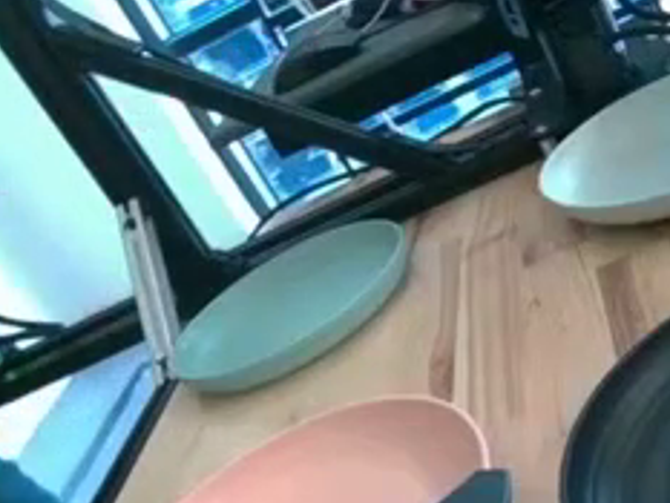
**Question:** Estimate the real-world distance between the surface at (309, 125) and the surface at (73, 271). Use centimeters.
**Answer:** 314.3 cm

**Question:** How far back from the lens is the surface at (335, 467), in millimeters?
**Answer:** 473 mm

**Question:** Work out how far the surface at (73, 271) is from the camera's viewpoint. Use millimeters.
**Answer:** 3743 mm

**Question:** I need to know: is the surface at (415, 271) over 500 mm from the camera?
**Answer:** Yes

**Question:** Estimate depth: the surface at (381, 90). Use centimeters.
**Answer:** 110.8 cm

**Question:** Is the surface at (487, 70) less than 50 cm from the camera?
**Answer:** No

